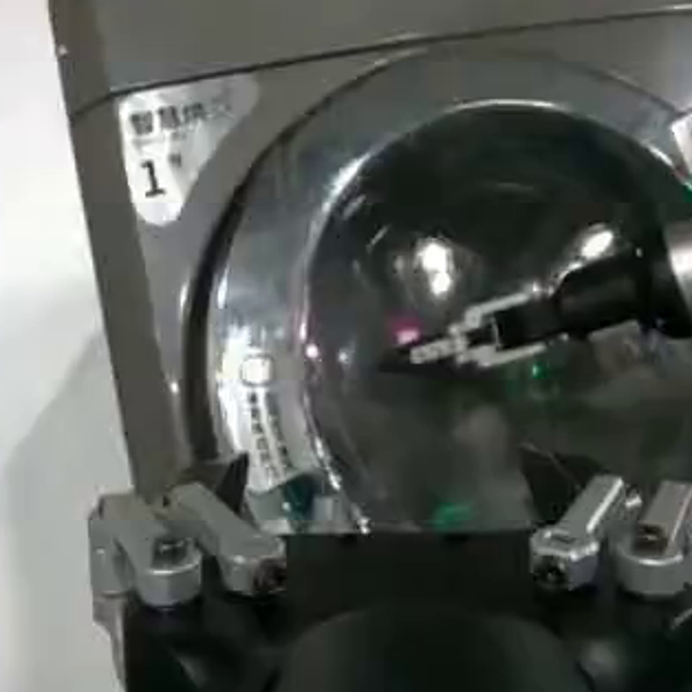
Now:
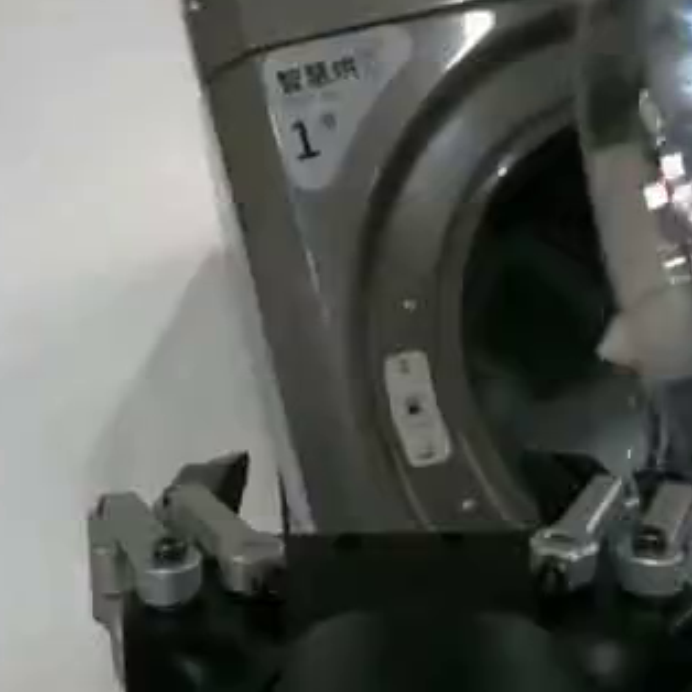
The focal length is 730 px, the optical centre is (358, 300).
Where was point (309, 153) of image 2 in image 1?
[156, 190]
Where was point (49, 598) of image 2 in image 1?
out of view
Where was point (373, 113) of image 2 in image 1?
[218, 155]
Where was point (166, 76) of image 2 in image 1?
hidden
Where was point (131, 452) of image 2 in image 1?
[41, 468]
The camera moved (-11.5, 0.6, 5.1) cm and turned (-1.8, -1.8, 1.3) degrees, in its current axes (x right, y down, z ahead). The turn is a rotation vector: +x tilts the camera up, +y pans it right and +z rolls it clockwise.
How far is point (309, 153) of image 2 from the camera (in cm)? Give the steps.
In image 1: (156, 190)
Lens distortion: small
Without the rotation = (156, 190) rotated by (1.8, 1.8, -1.3) degrees = (177, 172)
Disparity in x = 177 - 309 = -132 px
Pixels from centre = 177 - 358 = -181 px
Depth = (focal length * move right - pixels from centre * move ahead) / disparity = (730 * (-11.5) - (-181) * 5.1) / (-132) = (-8395 - (-923.1)) / (-132) = -7471.9 / (-132) = 56.6 cm
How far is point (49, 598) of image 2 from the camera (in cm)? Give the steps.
In image 1: out of view, so can't triangulate
Depth by eye ≈ 111.8 cm
